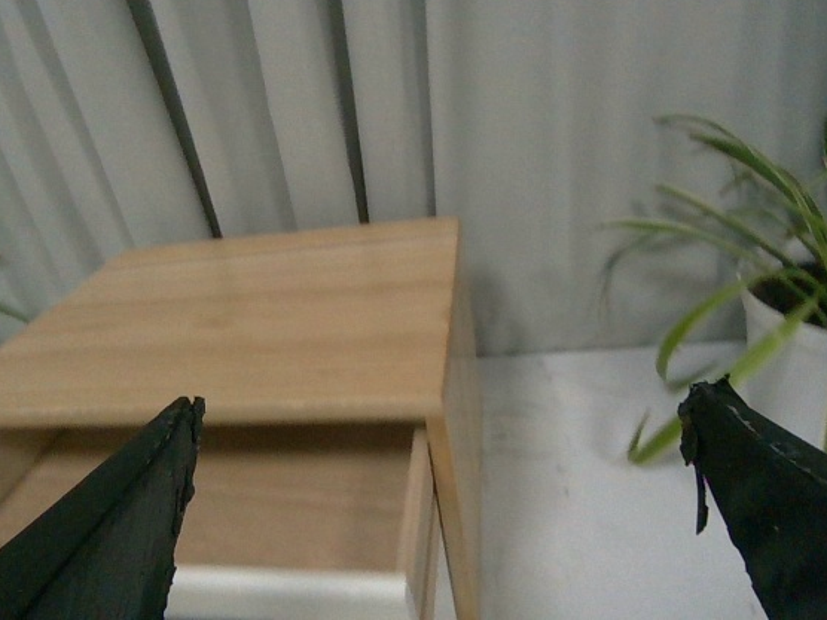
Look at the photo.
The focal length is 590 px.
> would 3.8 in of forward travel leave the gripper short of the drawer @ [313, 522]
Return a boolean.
True
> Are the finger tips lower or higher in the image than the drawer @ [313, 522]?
Higher
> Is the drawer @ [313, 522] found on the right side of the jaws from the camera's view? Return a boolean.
False
